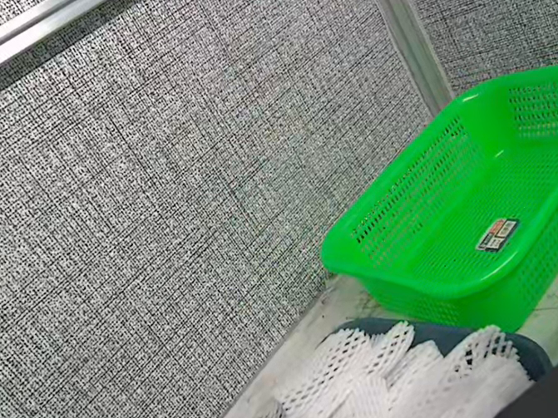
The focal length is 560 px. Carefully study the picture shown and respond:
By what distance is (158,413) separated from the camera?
2.202ft

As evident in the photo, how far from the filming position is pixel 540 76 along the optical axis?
672 mm

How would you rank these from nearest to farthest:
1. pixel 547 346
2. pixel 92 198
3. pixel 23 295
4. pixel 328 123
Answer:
pixel 547 346 < pixel 23 295 < pixel 92 198 < pixel 328 123

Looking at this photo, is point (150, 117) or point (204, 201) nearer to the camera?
point (150, 117)

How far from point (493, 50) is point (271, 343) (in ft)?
1.75

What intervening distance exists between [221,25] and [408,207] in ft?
1.09

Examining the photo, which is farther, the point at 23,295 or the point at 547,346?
the point at 23,295

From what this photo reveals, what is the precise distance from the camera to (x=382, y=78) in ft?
3.01

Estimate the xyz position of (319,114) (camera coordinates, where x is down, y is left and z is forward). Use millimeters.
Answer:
(-135, -63, 840)

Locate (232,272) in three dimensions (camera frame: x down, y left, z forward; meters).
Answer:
(0.079, 0.061, 0.744)

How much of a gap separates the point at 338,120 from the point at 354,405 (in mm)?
494

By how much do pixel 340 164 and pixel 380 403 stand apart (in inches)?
18.15

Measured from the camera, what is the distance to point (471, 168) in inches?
29.94

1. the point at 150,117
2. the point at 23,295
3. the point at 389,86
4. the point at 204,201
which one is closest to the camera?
the point at 23,295

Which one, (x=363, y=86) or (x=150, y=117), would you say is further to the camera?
(x=363, y=86)

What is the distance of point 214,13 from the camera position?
28.83 inches

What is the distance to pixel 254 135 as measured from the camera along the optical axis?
0.77 metres

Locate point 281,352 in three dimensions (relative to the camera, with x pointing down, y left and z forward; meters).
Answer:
(0.169, -0.004, 0.713)

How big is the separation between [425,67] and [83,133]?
1.914 ft

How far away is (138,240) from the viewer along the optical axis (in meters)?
0.67

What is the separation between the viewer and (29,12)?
558 millimetres

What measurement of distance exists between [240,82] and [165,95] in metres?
0.12

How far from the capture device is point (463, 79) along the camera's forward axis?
3.035 feet
